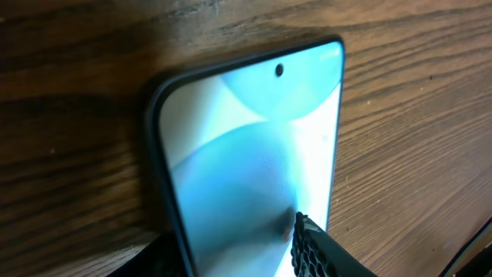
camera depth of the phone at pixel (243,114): 8 centimetres
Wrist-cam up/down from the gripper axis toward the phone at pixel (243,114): up
